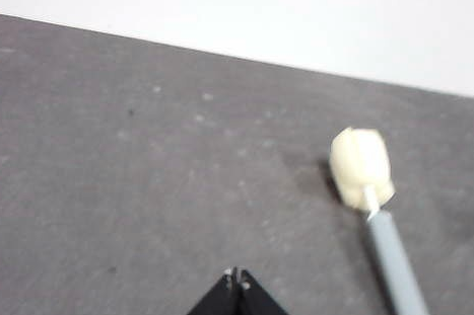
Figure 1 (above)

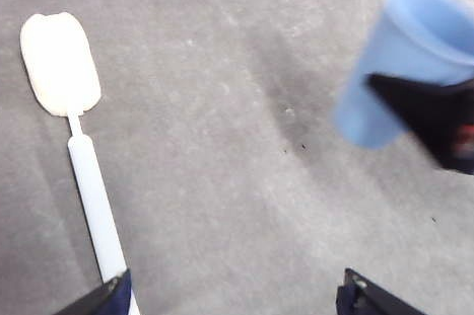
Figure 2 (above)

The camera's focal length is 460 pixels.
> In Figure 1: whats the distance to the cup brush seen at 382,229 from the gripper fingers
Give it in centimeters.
The cup brush seen at 382,229 is 26.8 cm away.
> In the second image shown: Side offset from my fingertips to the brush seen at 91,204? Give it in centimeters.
For the brush seen at 91,204: 11.2 cm left.
